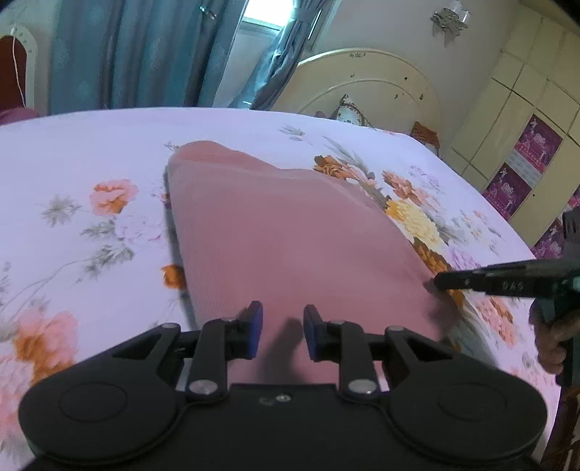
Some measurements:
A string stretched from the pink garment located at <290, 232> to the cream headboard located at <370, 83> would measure 1.695 m.
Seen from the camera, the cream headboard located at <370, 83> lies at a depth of 1.461 m.
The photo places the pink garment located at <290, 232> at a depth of 0.244 m.
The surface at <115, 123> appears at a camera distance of 0.346 m.
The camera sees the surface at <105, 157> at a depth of 0.279 m.
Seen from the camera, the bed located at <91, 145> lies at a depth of 0.287 m.
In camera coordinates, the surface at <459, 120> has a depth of 2.065 m.
